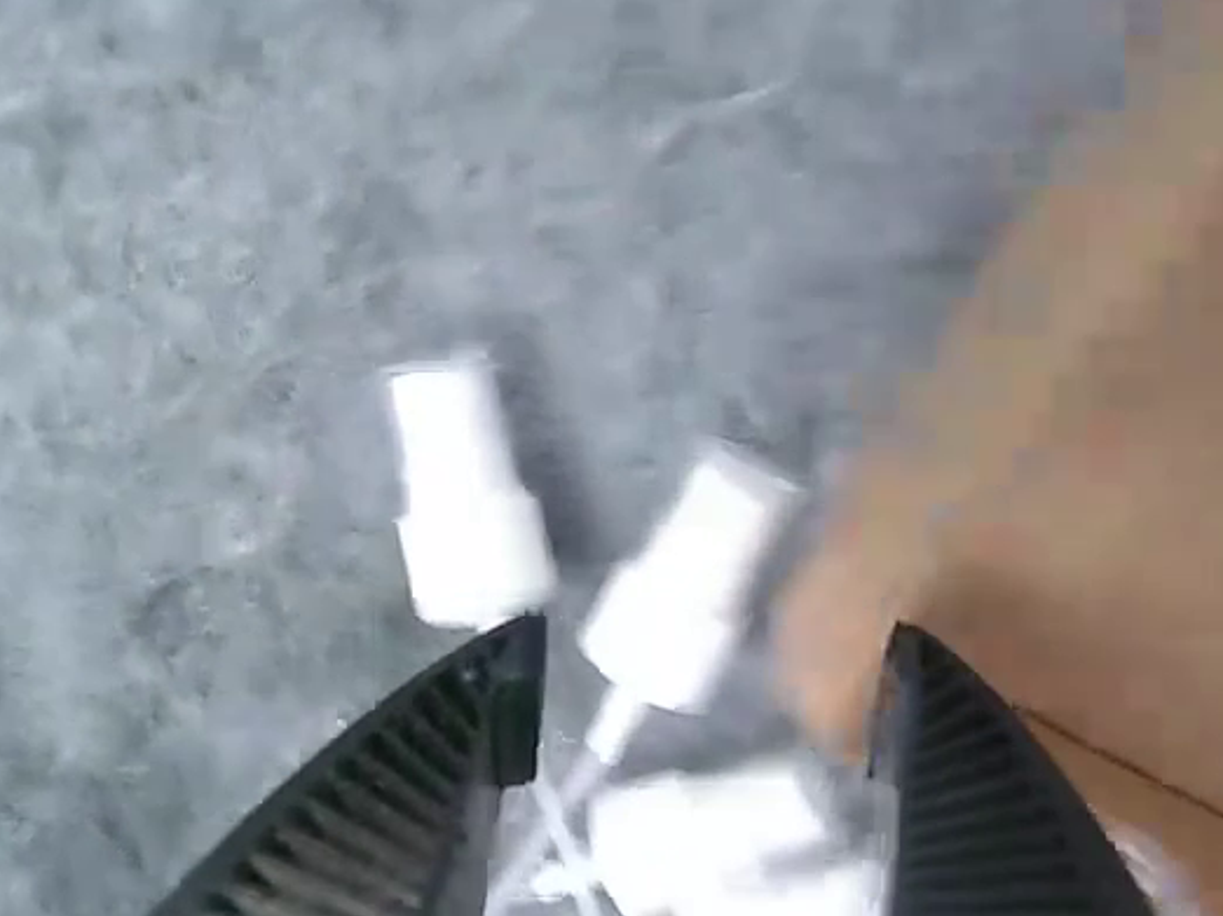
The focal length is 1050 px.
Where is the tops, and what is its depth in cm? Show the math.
Pixel: (680, 591)
Opposite edges: (631, 694), (751, 455)
Size in the image = √((751 − 631)² + (694 − 455)²) = 267 px
Real size ≈ 4.8 cm
Depth = focal length × real size / size in the image = 1050 × 4.8 / 267 = 18.9 cm
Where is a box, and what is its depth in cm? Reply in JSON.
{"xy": [1153, 439], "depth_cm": 18.6}
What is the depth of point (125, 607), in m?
0.20
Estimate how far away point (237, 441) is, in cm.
18.9
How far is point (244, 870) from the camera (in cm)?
9.0
